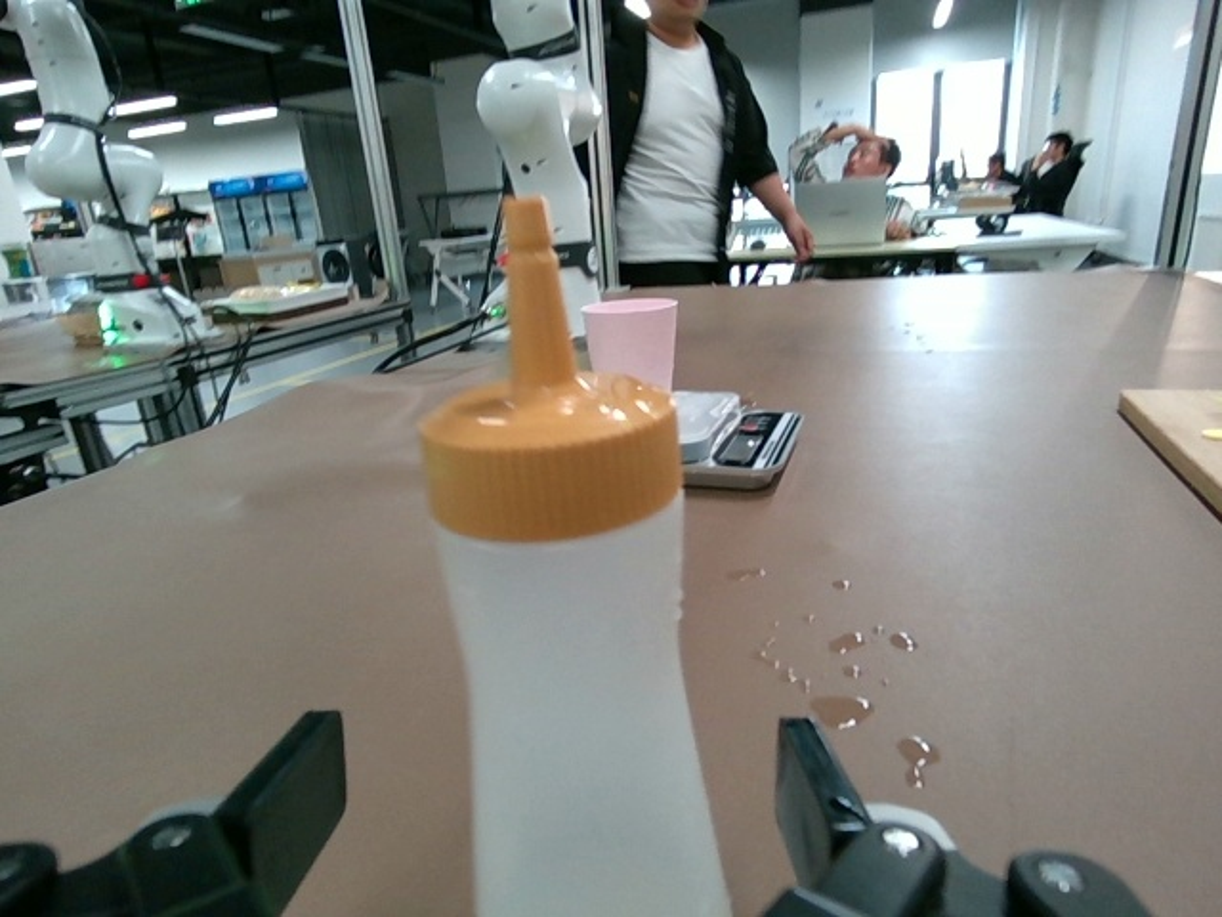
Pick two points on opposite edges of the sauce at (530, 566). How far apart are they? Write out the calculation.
Actual span ≈ 4.8 cm
Opposite edges: (444, 576), (681, 551)
Apparent span = √((681 − 444)² + (576 − 551)²) = 238 px
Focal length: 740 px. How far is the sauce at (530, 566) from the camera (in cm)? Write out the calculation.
Depth = focal length × actual span ÷ apparent span = 740 × 4.8 ÷ 238 = 14.9 cm
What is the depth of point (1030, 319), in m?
1.063
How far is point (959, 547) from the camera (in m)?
0.420
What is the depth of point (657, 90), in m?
1.845
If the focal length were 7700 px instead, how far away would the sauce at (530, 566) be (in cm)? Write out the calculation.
Depth = focal length × actual span ÷ apparent span = 7700 × 4.8 ÷ 238 = 155.3 cm
